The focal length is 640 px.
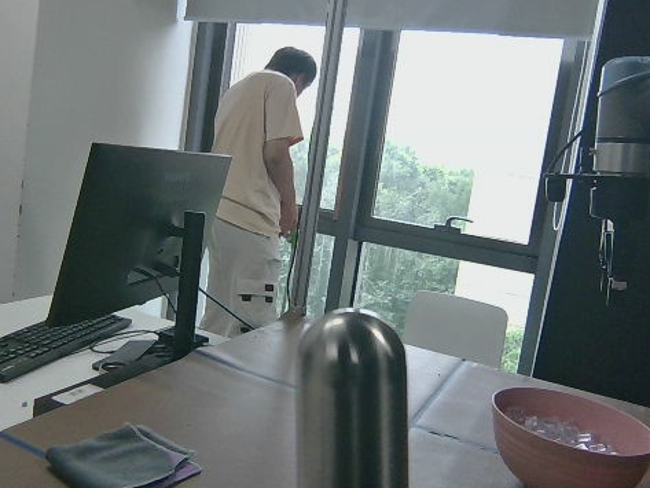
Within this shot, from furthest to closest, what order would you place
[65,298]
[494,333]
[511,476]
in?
[494,333], [65,298], [511,476]

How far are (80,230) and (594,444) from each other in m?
0.83

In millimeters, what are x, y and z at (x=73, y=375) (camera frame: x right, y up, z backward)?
(-476, -250, -1205)

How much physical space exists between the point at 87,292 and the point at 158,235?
0.20 metres

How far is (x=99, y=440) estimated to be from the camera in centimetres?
75.1

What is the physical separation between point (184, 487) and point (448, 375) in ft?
2.09

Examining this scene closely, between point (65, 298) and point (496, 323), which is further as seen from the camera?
point (496, 323)

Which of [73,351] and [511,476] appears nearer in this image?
[511,476]

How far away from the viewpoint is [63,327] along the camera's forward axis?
55.66 inches

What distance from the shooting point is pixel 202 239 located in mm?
1265

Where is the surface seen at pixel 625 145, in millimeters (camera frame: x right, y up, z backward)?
(396, 130, -848)

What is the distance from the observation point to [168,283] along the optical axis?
4.464 ft

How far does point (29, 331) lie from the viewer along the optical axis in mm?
1358

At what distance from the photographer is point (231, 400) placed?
0.96 meters

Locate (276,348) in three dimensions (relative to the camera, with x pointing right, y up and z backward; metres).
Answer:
(-0.092, -0.199, -1.223)

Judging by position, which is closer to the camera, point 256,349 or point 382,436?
point 382,436

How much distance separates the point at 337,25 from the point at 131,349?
80.6 cm

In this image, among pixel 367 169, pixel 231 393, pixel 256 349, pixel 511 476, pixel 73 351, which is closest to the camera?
pixel 511 476

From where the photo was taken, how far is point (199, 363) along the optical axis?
109.2cm

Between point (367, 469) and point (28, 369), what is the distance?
123.1cm

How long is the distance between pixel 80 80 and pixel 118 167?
1.50 m

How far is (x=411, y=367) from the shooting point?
48.40 inches

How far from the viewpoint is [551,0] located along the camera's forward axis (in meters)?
2.30
